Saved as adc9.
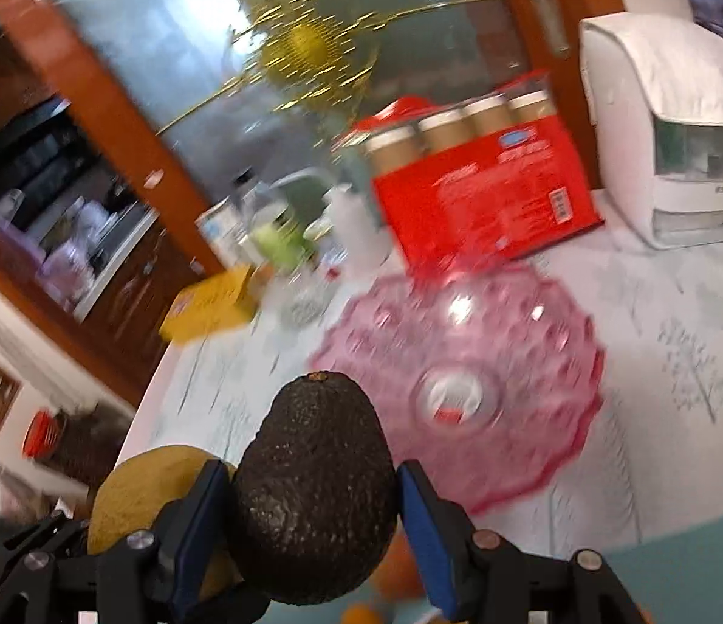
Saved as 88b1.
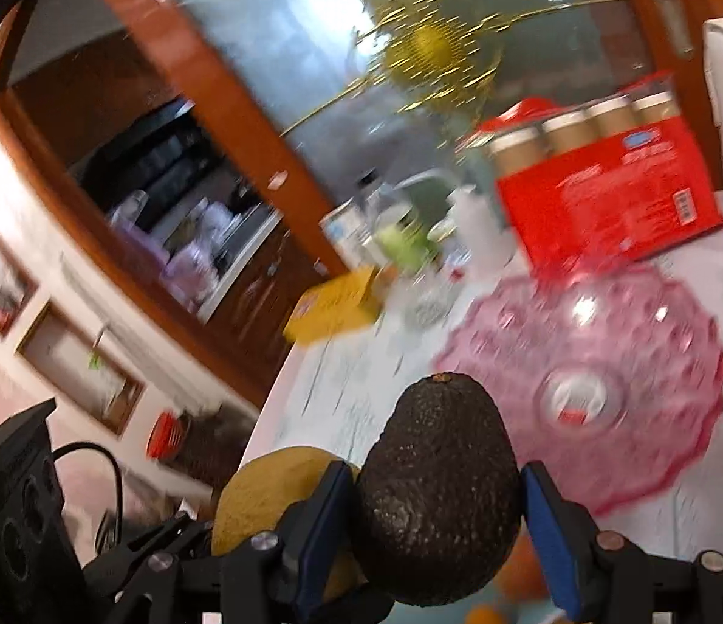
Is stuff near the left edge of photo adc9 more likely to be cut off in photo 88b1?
No
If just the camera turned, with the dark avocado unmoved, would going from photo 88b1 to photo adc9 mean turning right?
Yes
